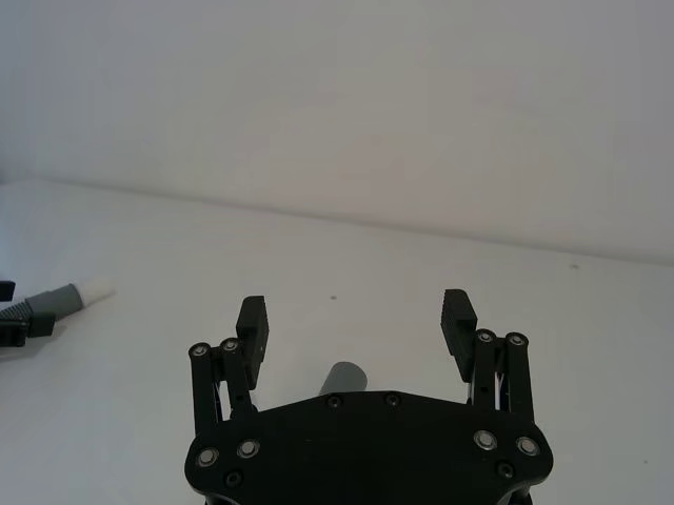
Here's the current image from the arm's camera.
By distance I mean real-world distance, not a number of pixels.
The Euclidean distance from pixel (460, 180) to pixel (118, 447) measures 36.0 centimeters.
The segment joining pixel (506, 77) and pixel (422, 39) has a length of 8.0 centimeters.
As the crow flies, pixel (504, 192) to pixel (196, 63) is 35.3 centimeters.
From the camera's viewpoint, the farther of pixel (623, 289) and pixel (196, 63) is pixel (196, 63).
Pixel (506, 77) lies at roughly 35.5 centimeters from the camera.
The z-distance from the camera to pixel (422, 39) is 36.1 centimeters.
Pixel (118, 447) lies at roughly 24.6 centimeters from the camera.
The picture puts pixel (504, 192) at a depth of 41.1 centimeters.
